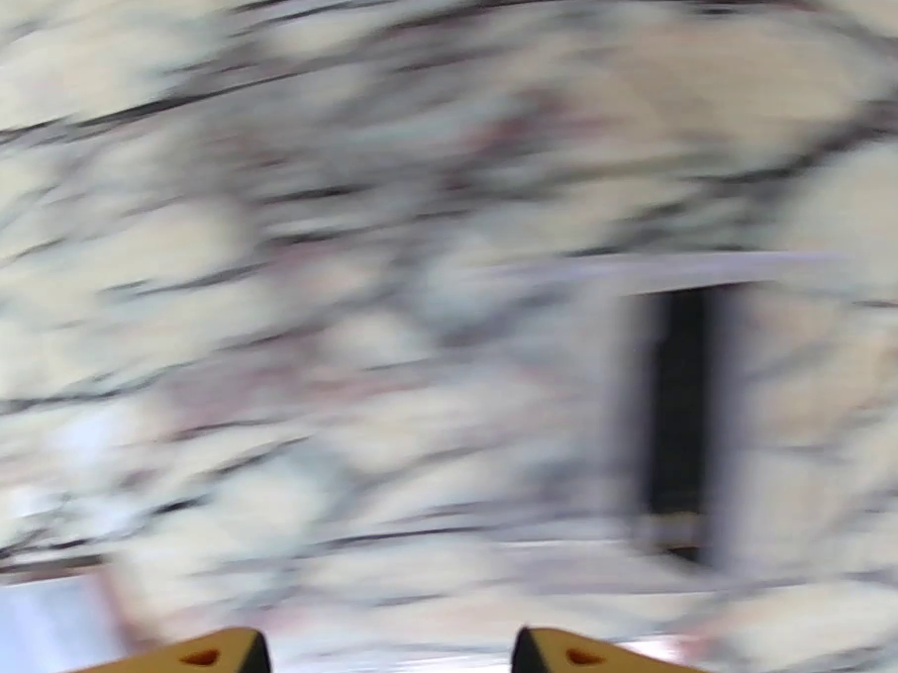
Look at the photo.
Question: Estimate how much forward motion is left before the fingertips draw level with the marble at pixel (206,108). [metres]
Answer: 0.221 m

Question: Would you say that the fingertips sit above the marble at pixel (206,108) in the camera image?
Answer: No

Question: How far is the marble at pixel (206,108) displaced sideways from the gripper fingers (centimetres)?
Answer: Left 8.6 cm

